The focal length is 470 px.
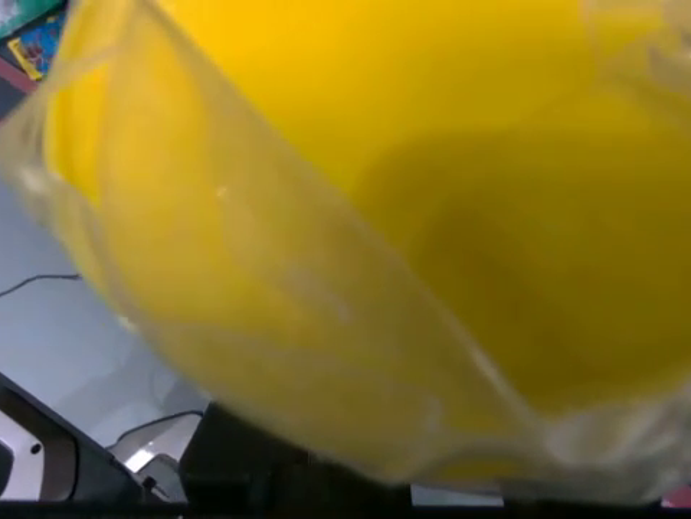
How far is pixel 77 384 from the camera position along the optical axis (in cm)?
126.6

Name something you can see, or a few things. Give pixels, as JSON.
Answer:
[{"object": "yellow lid", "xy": [445, 188]}]

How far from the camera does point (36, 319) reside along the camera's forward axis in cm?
135.0

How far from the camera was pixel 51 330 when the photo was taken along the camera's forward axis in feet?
4.374

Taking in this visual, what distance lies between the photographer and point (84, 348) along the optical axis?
4.275 feet

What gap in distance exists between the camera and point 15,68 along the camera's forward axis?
102.5cm

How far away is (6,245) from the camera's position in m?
1.441

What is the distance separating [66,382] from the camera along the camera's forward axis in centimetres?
127.1

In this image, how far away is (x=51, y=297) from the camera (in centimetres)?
137.0
